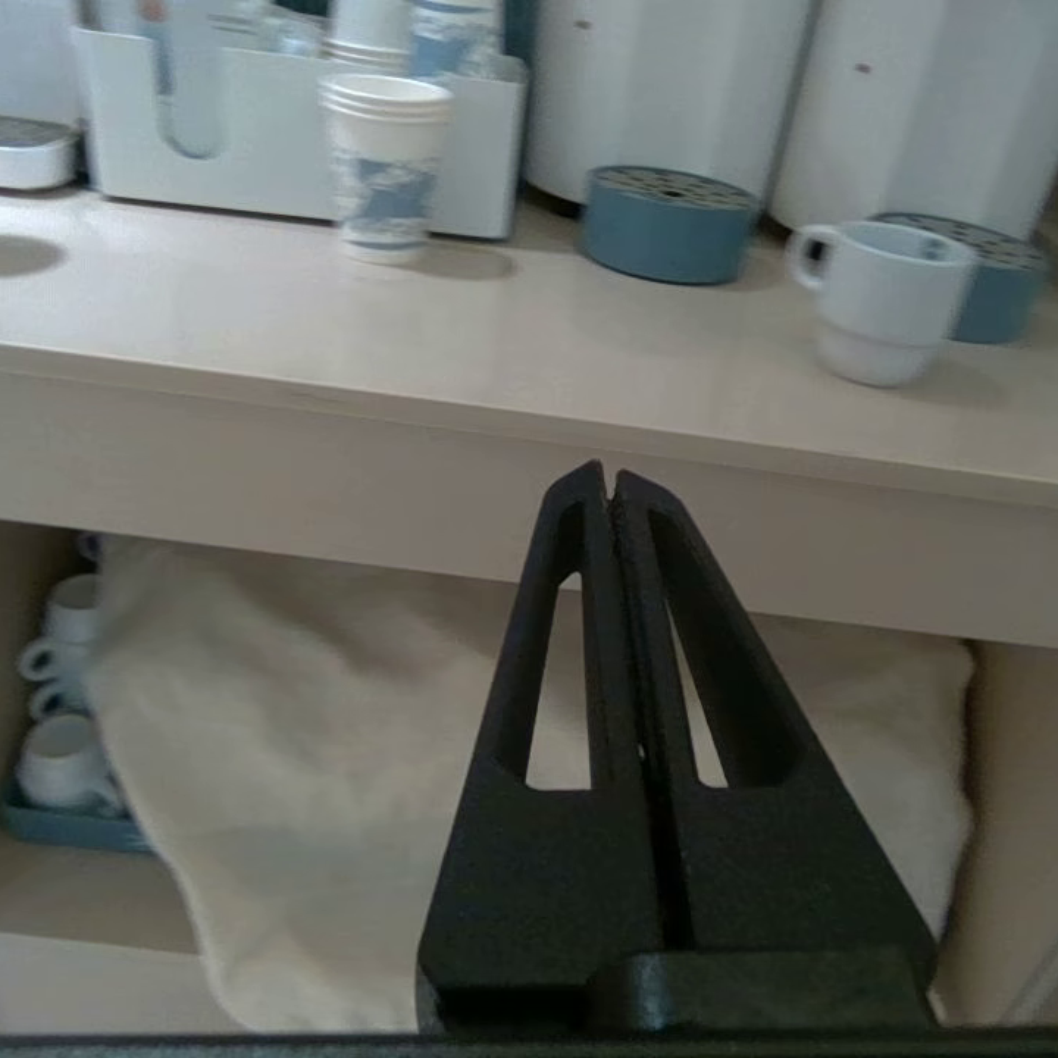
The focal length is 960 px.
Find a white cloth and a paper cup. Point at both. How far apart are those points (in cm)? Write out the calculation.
White cloth: pixel (294, 670), depth ≈ 73.9 cm
Paper cup: pixel (385, 112), depth ≈ 54.9 cm
Difference across the image ≈ 36.1 cm
Depth difference = 73.9 − 54.9 = 19.0 cm
Distance = √(difference across the image² + depth difference²) = √(36.1² + 19.0²) = 40.8 cm
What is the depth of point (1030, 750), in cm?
71.2
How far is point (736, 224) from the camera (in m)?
0.636
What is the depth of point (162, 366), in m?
0.448
